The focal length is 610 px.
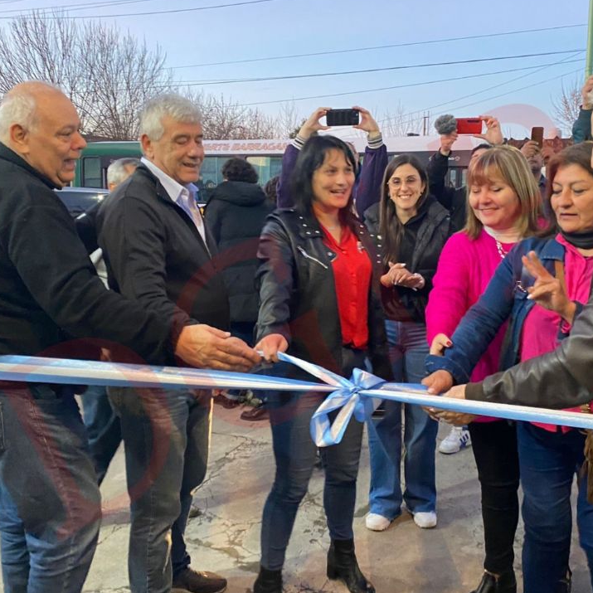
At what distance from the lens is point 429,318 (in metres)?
2.53

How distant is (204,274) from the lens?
227cm

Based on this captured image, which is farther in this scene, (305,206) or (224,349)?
(305,206)

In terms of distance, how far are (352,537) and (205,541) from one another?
83 centimetres

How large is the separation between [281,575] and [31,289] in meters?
1.53

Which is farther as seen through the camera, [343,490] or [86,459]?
[343,490]

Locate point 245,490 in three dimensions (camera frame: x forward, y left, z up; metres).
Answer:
(3.58, 0.30, -1.14)

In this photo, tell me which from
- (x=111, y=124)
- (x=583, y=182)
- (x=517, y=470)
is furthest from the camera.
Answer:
(x=111, y=124)

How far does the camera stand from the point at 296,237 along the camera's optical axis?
2439mm

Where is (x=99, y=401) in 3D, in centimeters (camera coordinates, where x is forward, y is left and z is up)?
(285, 92, -49)

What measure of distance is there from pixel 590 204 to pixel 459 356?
0.68 metres

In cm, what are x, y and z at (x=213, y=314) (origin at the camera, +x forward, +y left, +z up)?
(232, 32, -7)

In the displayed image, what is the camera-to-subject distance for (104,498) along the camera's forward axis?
3.48m

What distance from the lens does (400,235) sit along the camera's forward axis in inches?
130

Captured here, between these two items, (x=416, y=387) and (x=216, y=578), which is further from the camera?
(x=216, y=578)

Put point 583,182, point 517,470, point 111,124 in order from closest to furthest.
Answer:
point 583,182 → point 517,470 → point 111,124

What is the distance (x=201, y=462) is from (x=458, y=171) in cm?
1401

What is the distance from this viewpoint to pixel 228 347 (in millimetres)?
2040

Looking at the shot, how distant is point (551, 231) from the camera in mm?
2266

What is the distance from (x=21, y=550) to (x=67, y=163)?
1370 mm

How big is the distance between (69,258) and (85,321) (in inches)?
7.8

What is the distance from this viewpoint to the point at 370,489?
3.33m

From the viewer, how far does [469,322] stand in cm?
226
